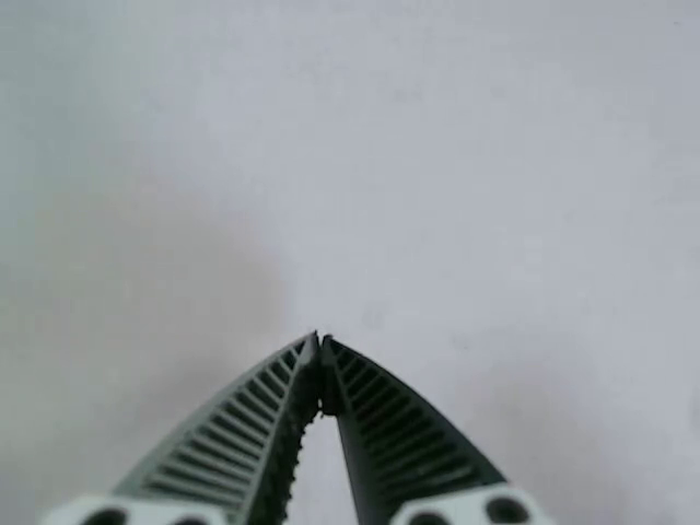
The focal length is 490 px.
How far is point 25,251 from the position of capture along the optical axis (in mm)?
161

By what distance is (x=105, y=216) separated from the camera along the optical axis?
0.164m

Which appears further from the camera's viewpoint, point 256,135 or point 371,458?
point 256,135

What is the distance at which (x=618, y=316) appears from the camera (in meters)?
0.171

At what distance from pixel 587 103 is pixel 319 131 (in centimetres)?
10.0

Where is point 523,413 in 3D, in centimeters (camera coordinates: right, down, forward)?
(5.7, 4.9, 16.4)

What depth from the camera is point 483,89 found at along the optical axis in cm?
18.2

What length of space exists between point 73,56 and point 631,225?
205 millimetres

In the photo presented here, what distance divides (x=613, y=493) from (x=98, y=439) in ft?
0.539

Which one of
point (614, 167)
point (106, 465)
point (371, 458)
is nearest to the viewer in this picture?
point (371, 458)

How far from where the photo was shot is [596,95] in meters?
0.185

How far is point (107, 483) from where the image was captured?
15.2 centimetres

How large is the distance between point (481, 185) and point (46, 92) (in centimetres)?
15.4

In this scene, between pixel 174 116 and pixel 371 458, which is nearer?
pixel 371 458

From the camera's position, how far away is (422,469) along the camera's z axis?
0.085m

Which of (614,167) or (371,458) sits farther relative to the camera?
(614,167)

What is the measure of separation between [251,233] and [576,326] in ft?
0.380

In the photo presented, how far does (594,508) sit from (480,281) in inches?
3.18

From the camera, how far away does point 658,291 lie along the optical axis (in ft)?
0.570

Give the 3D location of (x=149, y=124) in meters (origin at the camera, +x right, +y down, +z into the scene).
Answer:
(-0.069, -0.049, 0.171)

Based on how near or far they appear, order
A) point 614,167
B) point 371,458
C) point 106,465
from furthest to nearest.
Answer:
point 614,167
point 106,465
point 371,458

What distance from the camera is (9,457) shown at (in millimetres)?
151

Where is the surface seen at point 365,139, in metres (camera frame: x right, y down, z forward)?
(0.006, -0.045, 0.176)
